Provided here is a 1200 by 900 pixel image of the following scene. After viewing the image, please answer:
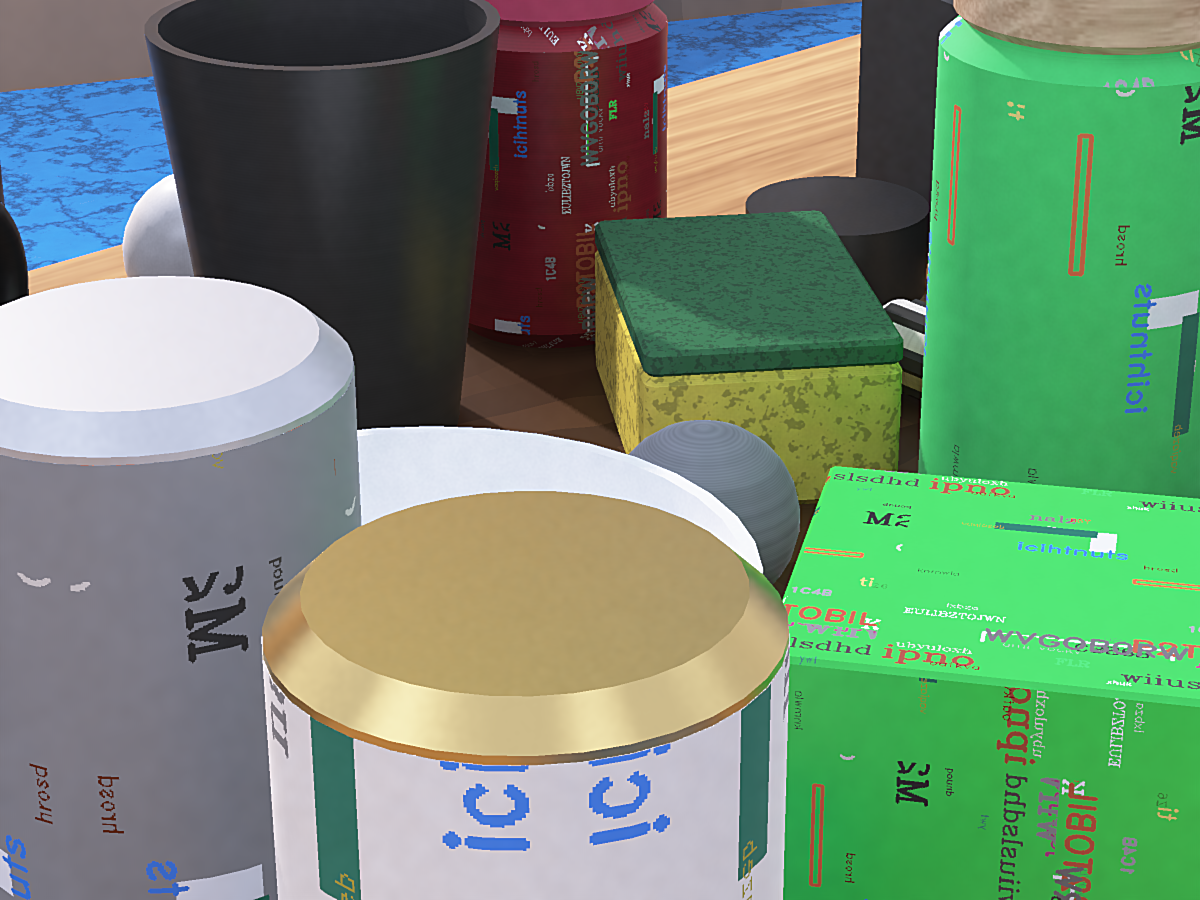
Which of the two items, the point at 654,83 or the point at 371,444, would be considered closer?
the point at 371,444

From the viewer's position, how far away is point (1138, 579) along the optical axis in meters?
0.388

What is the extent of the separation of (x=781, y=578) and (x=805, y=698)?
19.4 centimetres

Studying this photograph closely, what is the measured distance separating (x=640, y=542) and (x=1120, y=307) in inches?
10.47

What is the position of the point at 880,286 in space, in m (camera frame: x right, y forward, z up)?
(0.074, 0.697, 0.043)

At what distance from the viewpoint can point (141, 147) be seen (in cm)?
367.5

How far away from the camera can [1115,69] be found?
0.502 m

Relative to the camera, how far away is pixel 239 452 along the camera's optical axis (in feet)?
1.013

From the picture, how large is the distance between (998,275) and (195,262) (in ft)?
0.628

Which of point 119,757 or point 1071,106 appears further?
point 1071,106

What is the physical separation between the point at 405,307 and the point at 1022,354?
5.81 inches

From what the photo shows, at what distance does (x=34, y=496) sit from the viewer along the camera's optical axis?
0.308 meters

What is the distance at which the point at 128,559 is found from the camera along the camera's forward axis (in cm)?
30.9

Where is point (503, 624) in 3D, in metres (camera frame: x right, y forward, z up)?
(-0.009, 0.258, -0.017)

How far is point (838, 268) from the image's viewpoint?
2.038 ft

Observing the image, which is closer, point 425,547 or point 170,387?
point 425,547

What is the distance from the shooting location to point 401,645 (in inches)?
10.00
